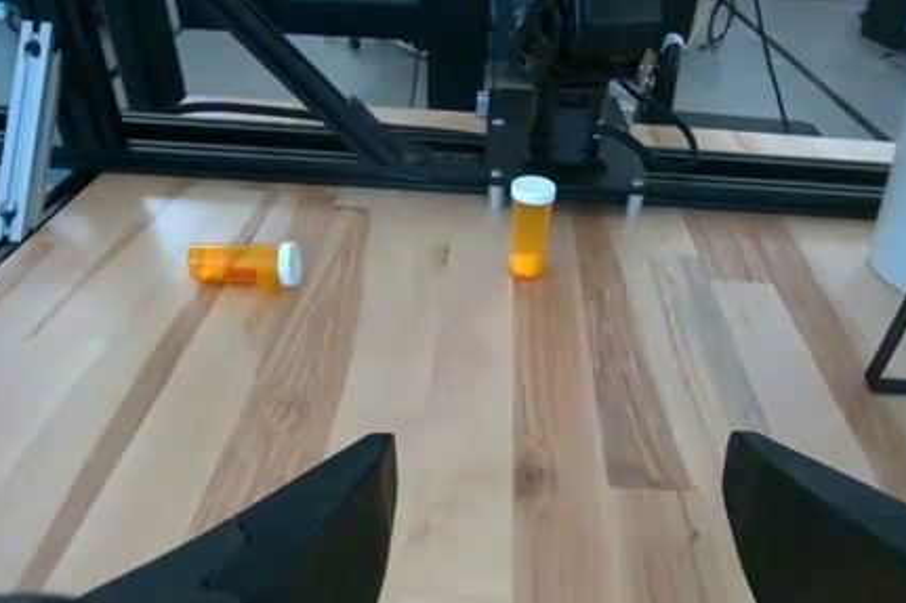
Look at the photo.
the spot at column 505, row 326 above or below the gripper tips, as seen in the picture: above
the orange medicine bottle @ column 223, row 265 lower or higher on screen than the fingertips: higher
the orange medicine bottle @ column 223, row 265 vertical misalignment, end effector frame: down 0.044 m
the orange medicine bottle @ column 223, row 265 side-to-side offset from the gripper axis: left 0.181 m
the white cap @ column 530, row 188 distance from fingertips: 0.331 m
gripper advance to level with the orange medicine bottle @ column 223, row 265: 0.309 m
